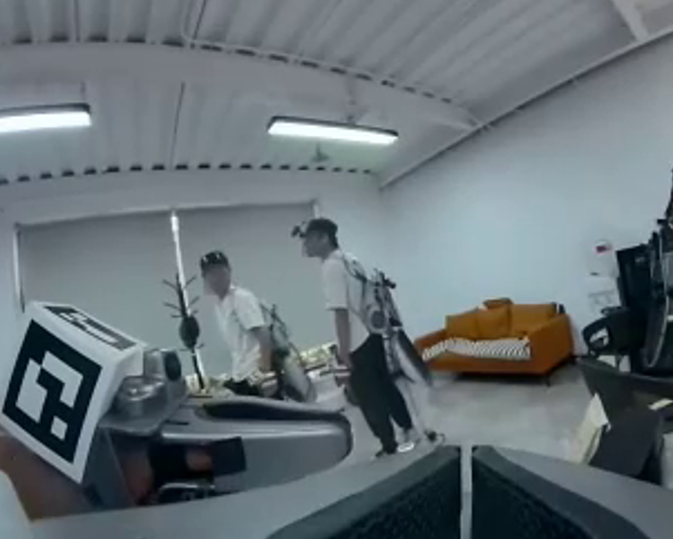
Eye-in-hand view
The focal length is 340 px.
Ranking the surface at (615, 392) and the surface at (539, 231) by depth, the farther comes out as the surface at (539, 231).
For the surface at (314, 448) versus the surface at (305, 30), closer to the camera is the surface at (314, 448).
Along the camera's viewing axis, the surface at (387, 403) is 2.09 m out.
Of the surface at (387, 139) and the surface at (188, 200), the one farther from the camera is the surface at (188, 200).
